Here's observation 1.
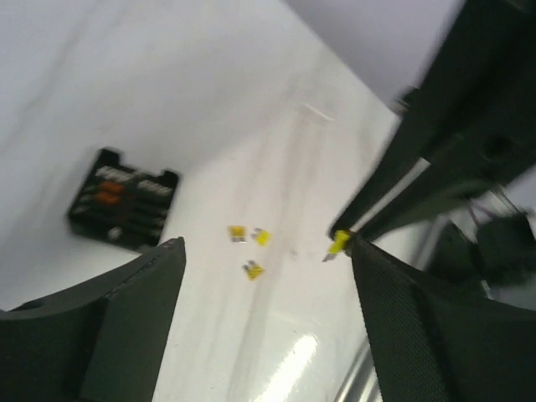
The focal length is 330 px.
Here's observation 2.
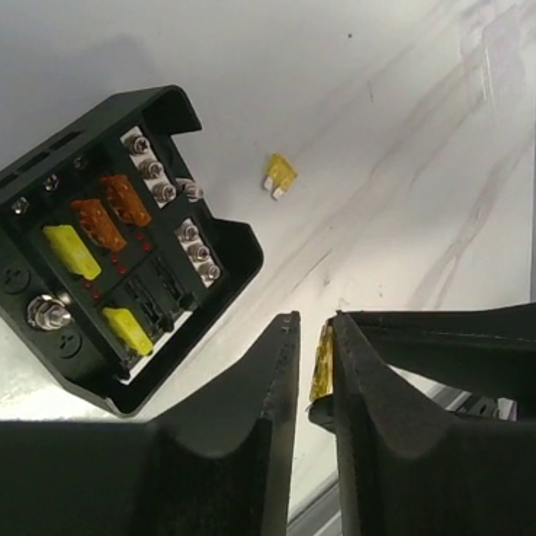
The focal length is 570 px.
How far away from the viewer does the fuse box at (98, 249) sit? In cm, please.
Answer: Around 18.7 cm.
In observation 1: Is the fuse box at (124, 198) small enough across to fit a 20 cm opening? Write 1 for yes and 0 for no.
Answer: 1
